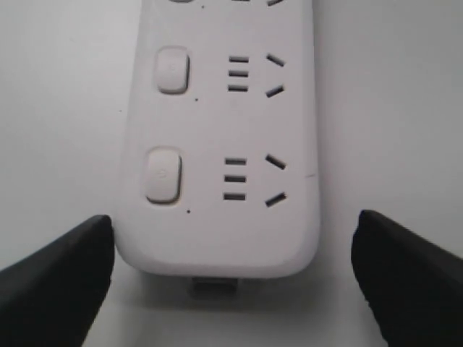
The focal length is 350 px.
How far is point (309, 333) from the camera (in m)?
0.138
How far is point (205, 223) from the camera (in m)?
0.120
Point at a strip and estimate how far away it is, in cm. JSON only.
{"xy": [223, 144], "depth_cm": 12.9}
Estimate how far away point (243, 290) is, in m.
0.141
